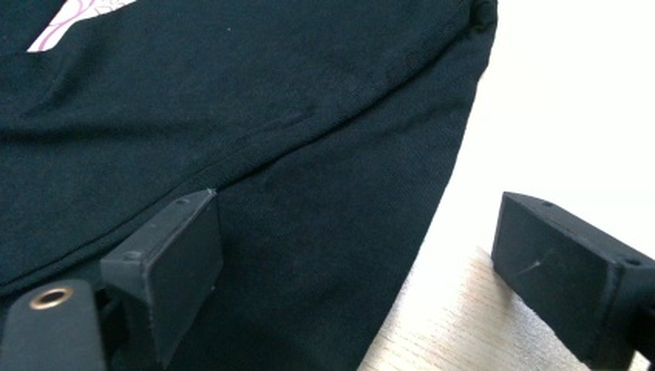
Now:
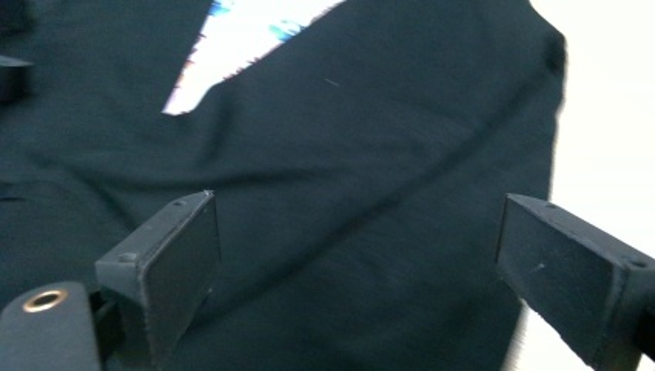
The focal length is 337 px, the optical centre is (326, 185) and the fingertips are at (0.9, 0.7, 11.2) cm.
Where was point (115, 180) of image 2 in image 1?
out of view
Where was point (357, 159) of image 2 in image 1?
[234, 116]
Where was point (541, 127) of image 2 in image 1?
[454, 91]
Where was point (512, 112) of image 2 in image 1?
[425, 73]
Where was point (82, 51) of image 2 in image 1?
out of view
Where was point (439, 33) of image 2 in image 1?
out of view
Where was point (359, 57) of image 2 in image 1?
[264, 3]
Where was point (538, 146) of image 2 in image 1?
[447, 110]
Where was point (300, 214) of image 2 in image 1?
[151, 176]
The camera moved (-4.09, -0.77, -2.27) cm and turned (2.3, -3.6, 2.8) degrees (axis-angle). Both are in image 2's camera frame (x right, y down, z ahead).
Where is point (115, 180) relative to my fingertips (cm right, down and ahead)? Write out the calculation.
Same point in image 1: out of view, so can't triangulate
Depth by eye ≈ 15.4 cm
Right of the camera ≈ -9.8 cm
Down from the camera ≈ -0.2 cm
Offset = (right, down, depth) − fingertips = (-9.8, -0.2, 15.4) − (0.9, 0.7, 11.2) = (-10.7, -0.9, 4.2) cm
Between the fingers? no
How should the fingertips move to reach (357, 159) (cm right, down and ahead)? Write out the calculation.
Same point in image 1: (234, 116)
Lens distortion: small
Without the rotation = (234, 116) rotated by (-2.3, 3.6, -2.8) degrees = (254, 135)
Disparity in x = 254 − 357 = -103 px
Pixels from centre = 254 − 326 = -72 px
Depth = (focal length × move right − pixels from centre × move ahead) ÷ disparity = (337 × (-4.09) − (-72) × (-2.27)) ÷ (-103) = (-1378.33 − 163.44) ÷ (-103) = -1541.77 ÷ (-103) = 15.0 cm
Right of the camera = (x − centre x) × depth ÷ focal length = (357 − 326) × 15.0 ÷ 337 = 1.4 cm
Down from the camera = (y − centre y) × depth ÷ focal length = (159 − 185) × 15.0 ÷ 337 = -1.2 cm
Offset = (right, down, depth) − fingertips = (1.4, -1.2, 15.0) − (0.9, 0.7, 11.2) = (0.5, -1.9, 3.8) cm
Between the fingers? no
